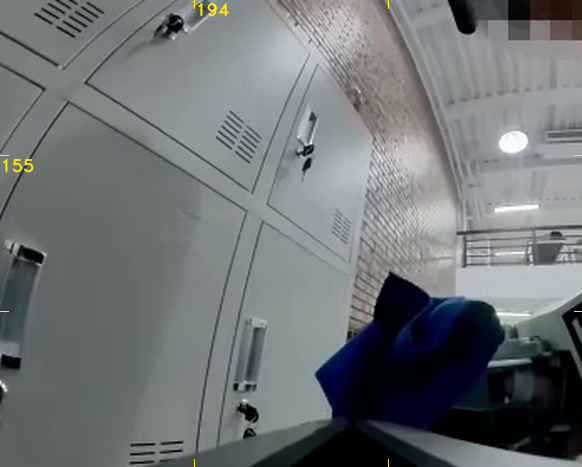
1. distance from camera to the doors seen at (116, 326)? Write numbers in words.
Twenty-four centimetres.
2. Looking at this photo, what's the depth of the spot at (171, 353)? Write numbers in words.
Twenty-seven centimetres.
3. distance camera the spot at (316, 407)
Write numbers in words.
Forty-one centimetres.
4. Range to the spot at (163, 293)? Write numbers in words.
Twenty-eight centimetres.
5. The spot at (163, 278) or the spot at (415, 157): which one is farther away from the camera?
The spot at (415, 157).
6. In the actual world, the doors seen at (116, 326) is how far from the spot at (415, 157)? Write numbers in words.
Three hundred twenty-three centimetres.
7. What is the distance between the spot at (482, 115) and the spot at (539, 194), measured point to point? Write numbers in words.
Two hundred twenty-three centimetres.
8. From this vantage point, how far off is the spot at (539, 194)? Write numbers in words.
Three hundred ninety-five centimetres.
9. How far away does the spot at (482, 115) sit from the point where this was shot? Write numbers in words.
Three hundred seventy-seven centimetres.
